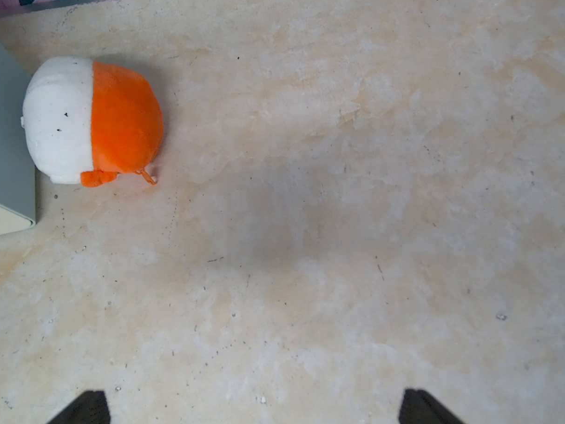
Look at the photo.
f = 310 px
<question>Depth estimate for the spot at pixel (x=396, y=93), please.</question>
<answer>Around 30.1 cm.</answer>
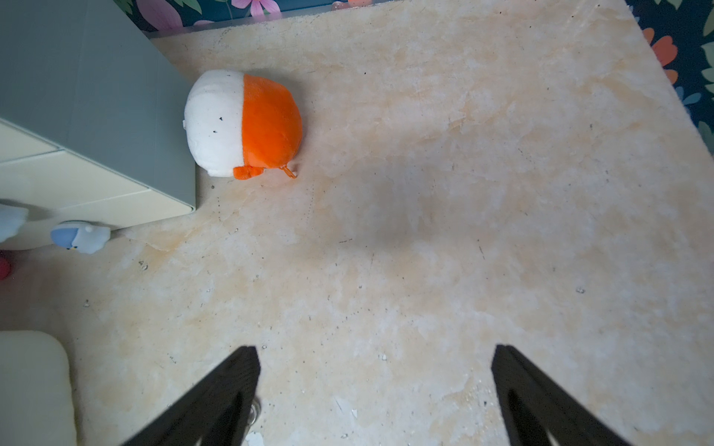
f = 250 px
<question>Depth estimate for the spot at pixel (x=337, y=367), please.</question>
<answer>Around 20.5 cm.</answer>
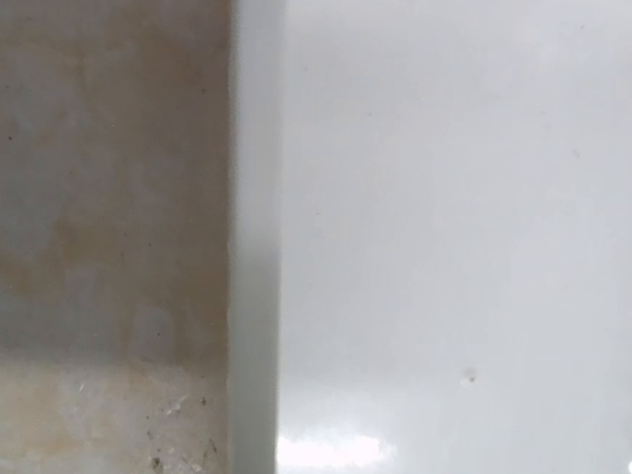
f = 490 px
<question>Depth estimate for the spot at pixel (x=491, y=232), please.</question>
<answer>Around 14.9 cm.</answer>
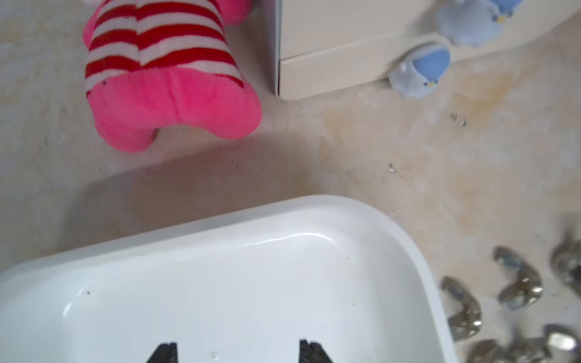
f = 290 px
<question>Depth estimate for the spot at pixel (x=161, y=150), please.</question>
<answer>Around 20.5 cm.</answer>
